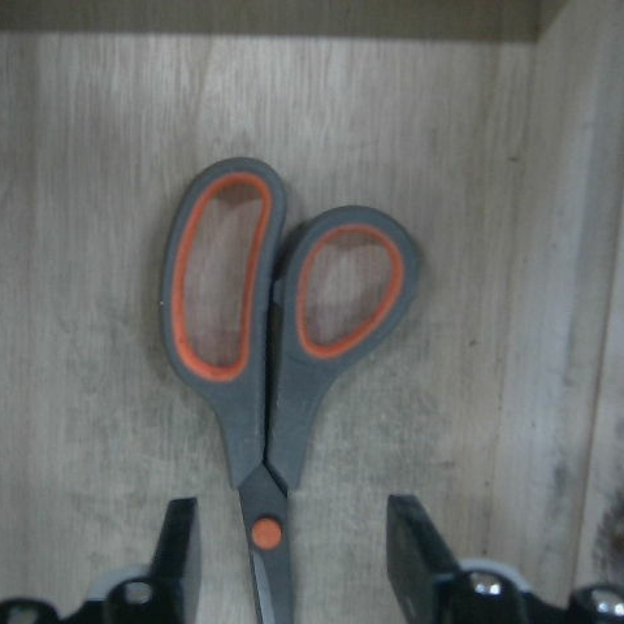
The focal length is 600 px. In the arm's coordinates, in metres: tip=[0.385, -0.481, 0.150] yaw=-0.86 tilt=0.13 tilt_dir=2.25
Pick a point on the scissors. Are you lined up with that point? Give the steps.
Scissors: pixel (265, 395)
Where the gripper would land: (299, 481)
Offset right in the image ≈ -0.010 m
Offset up in the image ≈ 0.028 m
Image right, in the arm's axes = (cos(yaw), sin(yaw)) = (cos(-0.86), sin(-0.86)) = (0.652, -0.758)
Image up, in the arm's axes = (-sin(yaw), cos(yaw)) = (0.758, 0.652)
Move = offset right × image right + offset up × image up = -0.010 × (0.652, -0.758) + 0.028 × (0.758, 0.652) = (0.015, 0.026) m
New position = tip + move = (0.385, -0.481) + (0.015, 0.026) = (0.400, -0.455) m
Distance to move = √(0.015² + 0.026²) = 0.030 m
Lined up (within 0.02 m)? 0.030 ≥ 0.02, so no
